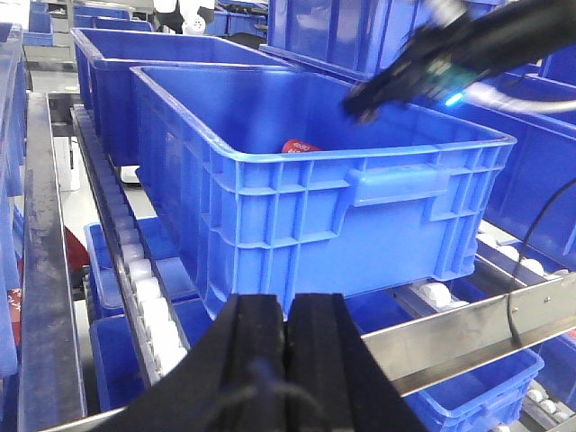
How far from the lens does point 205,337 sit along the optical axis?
0.305 ft

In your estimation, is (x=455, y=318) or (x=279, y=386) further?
(x=455, y=318)

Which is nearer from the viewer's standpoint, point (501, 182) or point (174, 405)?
point (174, 405)

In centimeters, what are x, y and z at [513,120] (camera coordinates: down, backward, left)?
(-10.4, -62.3, -32.9)

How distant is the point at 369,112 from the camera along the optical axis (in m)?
0.496

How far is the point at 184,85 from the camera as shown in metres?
0.668

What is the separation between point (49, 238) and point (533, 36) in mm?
477

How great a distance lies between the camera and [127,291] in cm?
43.6

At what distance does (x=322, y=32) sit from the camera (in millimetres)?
925

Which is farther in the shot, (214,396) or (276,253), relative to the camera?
(276,253)

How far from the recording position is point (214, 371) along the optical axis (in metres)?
0.082

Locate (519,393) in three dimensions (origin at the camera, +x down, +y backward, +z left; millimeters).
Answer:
(469, -1060, -575)

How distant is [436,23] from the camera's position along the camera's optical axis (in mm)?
420

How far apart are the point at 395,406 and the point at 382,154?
319 millimetres

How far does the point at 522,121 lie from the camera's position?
0.625m

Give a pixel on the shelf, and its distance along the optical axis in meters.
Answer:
(468,333), 0.461 meters

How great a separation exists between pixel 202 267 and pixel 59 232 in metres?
0.147
